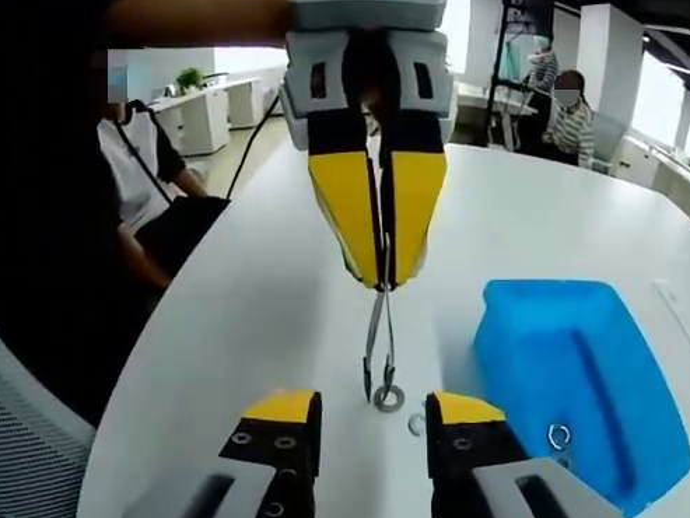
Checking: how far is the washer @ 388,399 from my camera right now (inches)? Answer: ~6.6 in.
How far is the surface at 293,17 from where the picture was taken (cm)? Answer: ~10.9 cm.
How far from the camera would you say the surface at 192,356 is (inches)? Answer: ~7.5 in.
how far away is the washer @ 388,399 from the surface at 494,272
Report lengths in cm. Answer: ~16.6 cm.
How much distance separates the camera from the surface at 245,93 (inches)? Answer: ~131.1 in.
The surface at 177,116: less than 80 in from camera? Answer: No.
